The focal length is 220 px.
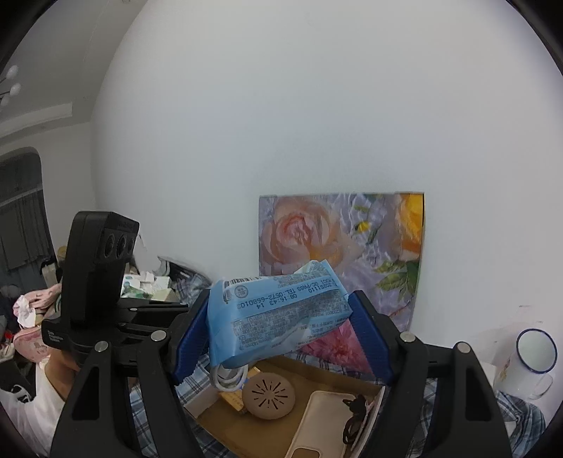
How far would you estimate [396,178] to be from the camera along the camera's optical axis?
0.274 metres

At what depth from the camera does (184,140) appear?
21.14 inches

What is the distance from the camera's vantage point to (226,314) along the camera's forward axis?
0.276 ft

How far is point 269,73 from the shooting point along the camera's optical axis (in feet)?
1.116

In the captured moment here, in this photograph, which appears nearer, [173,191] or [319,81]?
[319,81]

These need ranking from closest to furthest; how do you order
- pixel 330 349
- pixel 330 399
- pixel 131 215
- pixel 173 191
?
1. pixel 330 399
2. pixel 330 349
3. pixel 173 191
4. pixel 131 215

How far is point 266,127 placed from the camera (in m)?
0.377

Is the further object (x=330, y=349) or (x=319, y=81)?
(x=330, y=349)

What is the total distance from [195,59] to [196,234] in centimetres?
53.7

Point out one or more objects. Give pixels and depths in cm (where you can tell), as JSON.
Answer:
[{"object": "beige phone case", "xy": [317, 423]}, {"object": "round beige disc", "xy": [269, 396], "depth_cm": 25.5}, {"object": "light-blue tissue packet", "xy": [274, 314], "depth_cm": 9.0}, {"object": "white enamel mug", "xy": [531, 363]}]

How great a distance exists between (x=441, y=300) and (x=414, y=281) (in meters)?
0.097

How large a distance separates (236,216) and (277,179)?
0.141m

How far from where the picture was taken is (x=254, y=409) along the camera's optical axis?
0.768 ft

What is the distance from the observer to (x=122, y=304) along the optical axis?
143 millimetres

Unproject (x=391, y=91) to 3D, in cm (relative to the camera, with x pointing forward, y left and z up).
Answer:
(23.8, -16.3, 21.2)

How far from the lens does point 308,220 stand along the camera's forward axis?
35.0 cm

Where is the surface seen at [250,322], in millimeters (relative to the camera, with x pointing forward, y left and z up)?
(83, 13, -36)

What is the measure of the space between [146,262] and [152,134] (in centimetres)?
64.7
